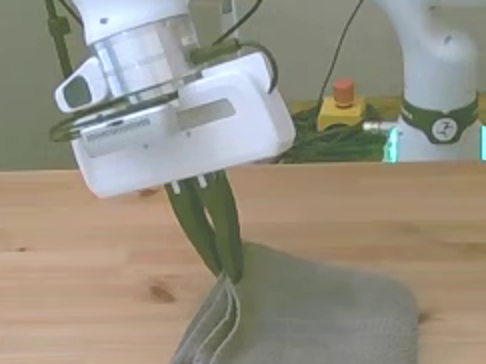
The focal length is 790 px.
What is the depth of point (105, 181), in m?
0.691
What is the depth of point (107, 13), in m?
0.603
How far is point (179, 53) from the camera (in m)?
0.619
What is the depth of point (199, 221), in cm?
68.0
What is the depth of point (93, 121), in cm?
66.4
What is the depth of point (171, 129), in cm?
64.6
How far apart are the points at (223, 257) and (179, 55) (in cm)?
17.5
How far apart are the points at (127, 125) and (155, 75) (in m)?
0.070
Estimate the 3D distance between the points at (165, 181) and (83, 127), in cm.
8.3
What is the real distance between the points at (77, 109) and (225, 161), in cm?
13.5
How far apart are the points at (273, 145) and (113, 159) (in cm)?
15.5
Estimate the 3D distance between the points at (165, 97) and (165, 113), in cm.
2.0
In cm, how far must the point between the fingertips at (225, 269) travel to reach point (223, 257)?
2.1
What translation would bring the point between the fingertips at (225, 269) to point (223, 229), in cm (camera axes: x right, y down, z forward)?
0.1, -3.6, -2.1
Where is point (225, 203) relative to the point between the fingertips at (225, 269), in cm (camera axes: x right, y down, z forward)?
0.2, -5.8, -1.9
